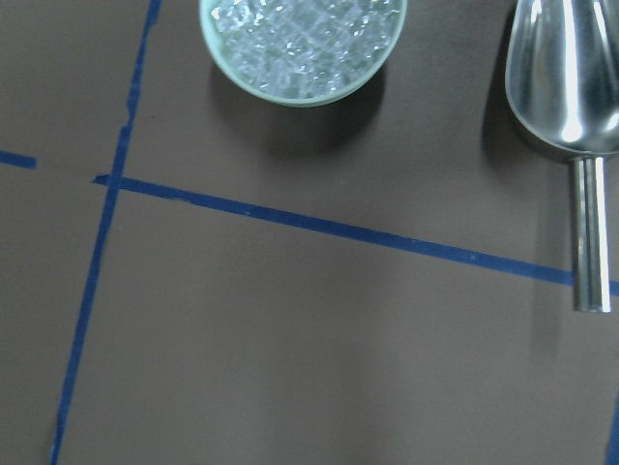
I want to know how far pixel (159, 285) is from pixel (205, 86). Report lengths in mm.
161 millimeters
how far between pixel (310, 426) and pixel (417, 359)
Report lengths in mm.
93 millimeters
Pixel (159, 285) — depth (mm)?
353 millimeters
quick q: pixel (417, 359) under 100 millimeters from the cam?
no
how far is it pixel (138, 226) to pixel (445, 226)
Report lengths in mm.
237 millimeters
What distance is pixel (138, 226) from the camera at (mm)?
357 millimeters
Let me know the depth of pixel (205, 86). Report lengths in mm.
355 millimeters
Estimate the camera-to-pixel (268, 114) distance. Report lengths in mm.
347 millimeters
